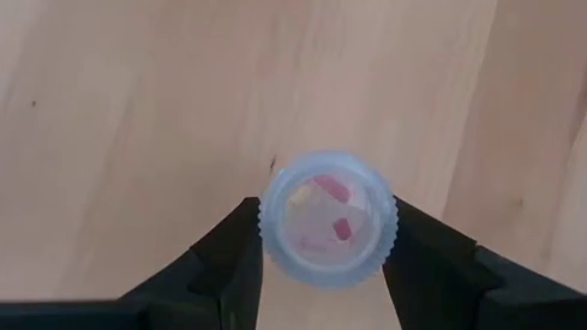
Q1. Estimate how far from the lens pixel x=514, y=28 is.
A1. 0.174m

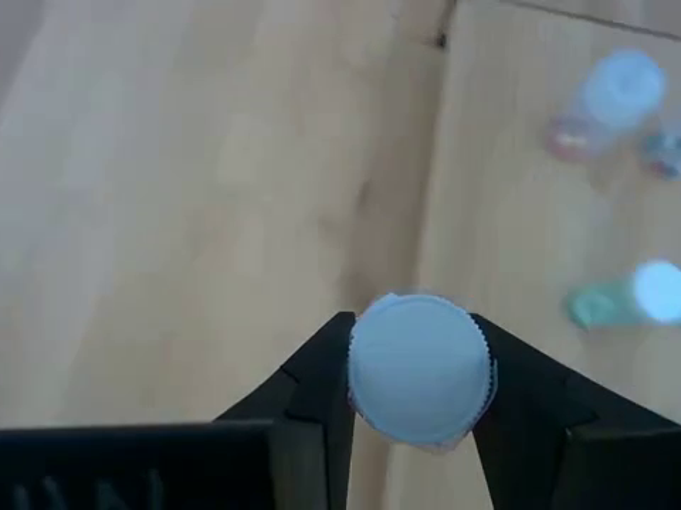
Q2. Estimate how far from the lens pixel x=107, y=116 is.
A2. 0.308m

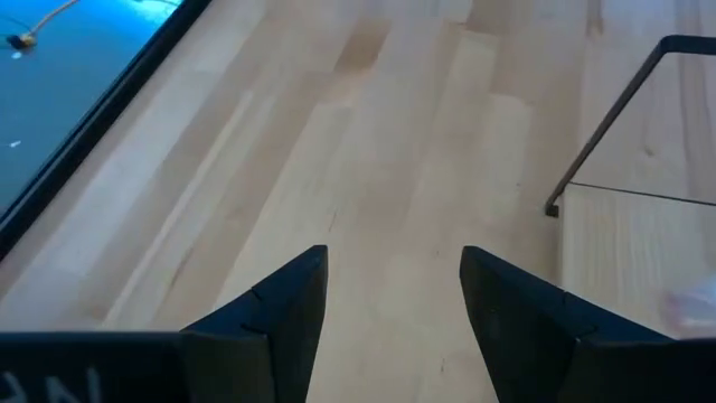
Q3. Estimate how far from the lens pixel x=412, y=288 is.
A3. 0.313m

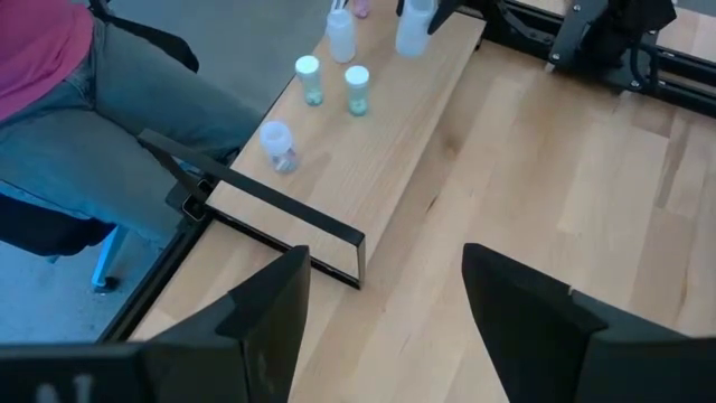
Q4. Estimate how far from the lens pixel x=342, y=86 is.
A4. 0.468m

